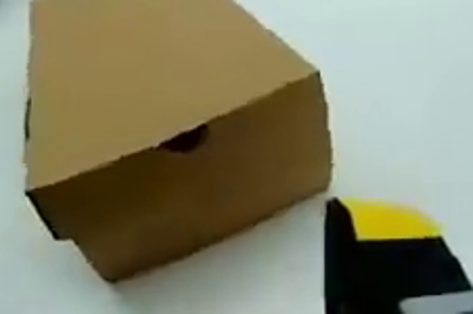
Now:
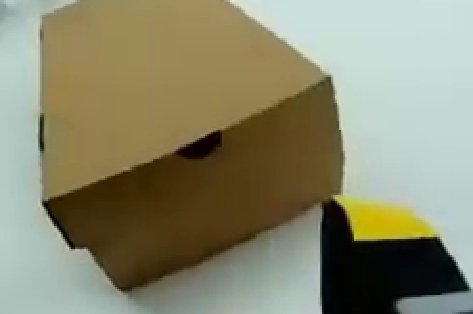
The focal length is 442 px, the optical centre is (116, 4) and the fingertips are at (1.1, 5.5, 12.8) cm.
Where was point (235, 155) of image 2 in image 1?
[222, 150]
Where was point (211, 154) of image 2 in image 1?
[197, 148]
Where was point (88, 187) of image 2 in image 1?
[74, 178]
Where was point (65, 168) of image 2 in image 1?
[51, 158]
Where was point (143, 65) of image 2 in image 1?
[131, 54]
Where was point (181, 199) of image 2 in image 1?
[167, 193]
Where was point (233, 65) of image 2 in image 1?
[221, 57]
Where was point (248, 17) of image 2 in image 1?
[238, 8]
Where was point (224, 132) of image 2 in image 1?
[210, 126]
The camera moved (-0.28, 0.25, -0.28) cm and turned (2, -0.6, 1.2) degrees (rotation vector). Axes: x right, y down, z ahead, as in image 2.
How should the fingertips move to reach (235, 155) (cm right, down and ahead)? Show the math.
Match in image 1: (222, 150)
Lens distortion: too large to triangulate
Depth ≈ 19.8 cm
Right of the camera ≈ 5.7 cm
Down from the camera ≈ 7.3 cm
Offset = (right, down, depth) − fingertips = (5.7, 7.3, 19.8) − (1.1, 5.5, 12.8) = (4.6, 1.8, 7.0) cm
Would the fingertips close on that exact spot? no
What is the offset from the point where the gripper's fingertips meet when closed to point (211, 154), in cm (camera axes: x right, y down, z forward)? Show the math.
Match in image 1: (197, 148)
Lens distortion: too large to triangulate
Depth ≈ 19.5 cm
Right of the camera ≈ 4.4 cm
Down from the camera ≈ 7.0 cm
Offset = (right, down, depth) − fingertips = (4.4, 7.0, 19.5) − (1.1, 5.5, 12.8) = (3.3, 1.5, 6.7) cm
Would the fingertips close on that exact spot? no
